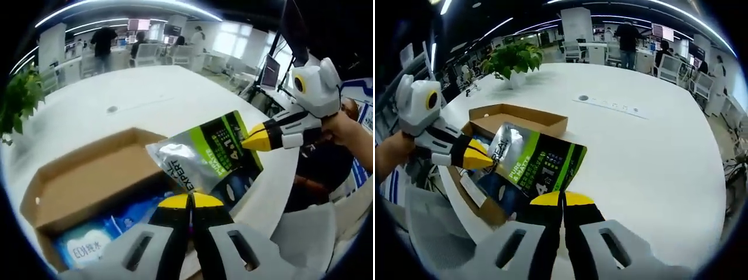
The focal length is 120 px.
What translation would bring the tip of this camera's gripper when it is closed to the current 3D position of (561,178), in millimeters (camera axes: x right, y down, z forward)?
(-11, -10, 5)

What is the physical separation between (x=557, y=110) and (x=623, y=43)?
257.4 centimetres

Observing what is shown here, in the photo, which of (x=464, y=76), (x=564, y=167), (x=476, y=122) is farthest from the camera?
(x=464, y=76)

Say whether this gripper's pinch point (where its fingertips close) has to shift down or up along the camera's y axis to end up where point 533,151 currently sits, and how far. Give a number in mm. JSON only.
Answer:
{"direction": "up", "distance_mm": 37}

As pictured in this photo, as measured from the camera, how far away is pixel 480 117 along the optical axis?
372mm

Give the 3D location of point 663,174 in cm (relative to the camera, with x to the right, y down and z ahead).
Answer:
(25.0, 8.9, 21.5)

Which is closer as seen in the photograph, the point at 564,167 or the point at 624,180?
the point at 564,167

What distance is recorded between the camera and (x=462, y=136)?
149 mm

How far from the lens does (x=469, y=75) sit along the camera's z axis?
390.3cm

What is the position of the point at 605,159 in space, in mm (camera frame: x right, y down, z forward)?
(104, 50, 279)

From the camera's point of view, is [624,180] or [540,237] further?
[624,180]

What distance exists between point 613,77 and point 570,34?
16.955 ft

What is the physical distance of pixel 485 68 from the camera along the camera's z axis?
52.5 centimetres

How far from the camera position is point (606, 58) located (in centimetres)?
238.2

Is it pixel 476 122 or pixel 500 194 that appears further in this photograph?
pixel 476 122

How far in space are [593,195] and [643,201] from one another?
0.112 m

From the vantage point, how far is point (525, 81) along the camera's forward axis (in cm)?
70.8

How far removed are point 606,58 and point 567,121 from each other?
2976mm

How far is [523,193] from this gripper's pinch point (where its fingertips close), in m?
0.064

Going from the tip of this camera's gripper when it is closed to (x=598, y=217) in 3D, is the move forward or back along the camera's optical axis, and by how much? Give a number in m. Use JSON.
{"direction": "back", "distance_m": 0.063}

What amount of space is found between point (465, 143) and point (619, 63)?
322.4cm

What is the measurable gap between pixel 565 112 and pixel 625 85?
38.2 cm

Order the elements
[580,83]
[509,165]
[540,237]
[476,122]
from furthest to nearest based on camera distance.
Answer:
1. [580,83]
2. [476,122]
3. [509,165]
4. [540,237]

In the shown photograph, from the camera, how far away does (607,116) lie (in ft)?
1.254

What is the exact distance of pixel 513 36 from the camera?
165.00 inches

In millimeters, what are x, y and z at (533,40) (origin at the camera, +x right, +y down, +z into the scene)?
(-1343, -4656, 4407)

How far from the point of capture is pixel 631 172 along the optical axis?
9.46 inches
